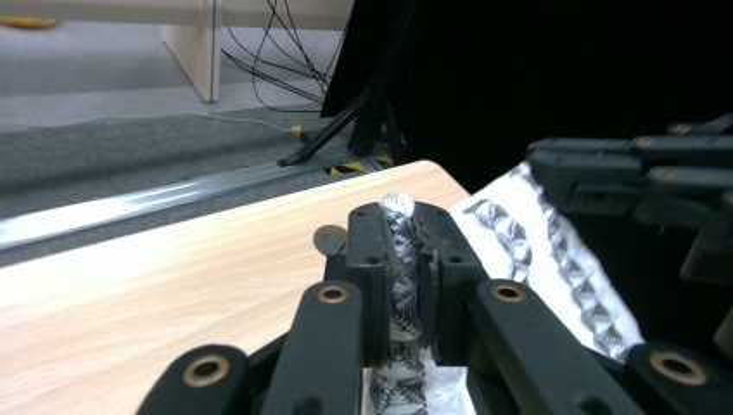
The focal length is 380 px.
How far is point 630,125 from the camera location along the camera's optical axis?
2.823 ft

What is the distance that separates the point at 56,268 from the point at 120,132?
1170mm

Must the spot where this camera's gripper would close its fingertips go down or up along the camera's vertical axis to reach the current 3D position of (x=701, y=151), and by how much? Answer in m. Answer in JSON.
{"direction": "up", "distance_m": 0.031}

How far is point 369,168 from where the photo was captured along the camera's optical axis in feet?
4.99

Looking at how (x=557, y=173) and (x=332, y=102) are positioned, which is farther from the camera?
(x=332, y=102)

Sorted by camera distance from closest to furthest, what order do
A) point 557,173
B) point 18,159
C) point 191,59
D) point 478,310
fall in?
point 478,310, point 557,173, point 18,159, point 191,59

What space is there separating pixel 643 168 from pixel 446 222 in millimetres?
124

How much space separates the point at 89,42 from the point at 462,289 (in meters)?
2.04

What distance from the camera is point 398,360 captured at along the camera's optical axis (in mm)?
94

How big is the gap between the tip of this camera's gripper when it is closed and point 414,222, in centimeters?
1.0

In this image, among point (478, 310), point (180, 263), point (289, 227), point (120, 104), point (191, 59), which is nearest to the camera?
point (478, 310)

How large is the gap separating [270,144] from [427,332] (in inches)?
58.09

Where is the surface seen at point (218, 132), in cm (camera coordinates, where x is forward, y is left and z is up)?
(143.4, 56.7, 28.9)

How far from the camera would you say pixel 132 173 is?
1.18m

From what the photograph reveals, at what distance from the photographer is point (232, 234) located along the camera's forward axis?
0.39 m

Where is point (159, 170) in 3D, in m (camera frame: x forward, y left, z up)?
(1.224, 0.678, 0.123)

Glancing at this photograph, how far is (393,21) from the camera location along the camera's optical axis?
1.20 m

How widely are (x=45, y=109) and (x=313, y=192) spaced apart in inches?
51.23

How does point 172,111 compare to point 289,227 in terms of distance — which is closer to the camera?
point 289,227

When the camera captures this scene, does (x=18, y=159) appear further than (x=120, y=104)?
No

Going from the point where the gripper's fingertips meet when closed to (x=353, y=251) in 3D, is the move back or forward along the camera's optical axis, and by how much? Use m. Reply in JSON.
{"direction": "back", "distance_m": 0.031}

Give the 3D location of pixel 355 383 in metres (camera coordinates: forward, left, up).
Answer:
(0.051, 0.002, -0.024)

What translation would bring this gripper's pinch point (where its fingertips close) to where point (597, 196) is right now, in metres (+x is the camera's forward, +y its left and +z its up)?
(0.038, -0.084, 0.012)

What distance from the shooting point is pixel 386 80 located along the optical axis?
131.5 centimetres

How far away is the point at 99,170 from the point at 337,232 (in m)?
1.07

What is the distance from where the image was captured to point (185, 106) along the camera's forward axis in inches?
58.15

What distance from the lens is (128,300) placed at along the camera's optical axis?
12.32 inches
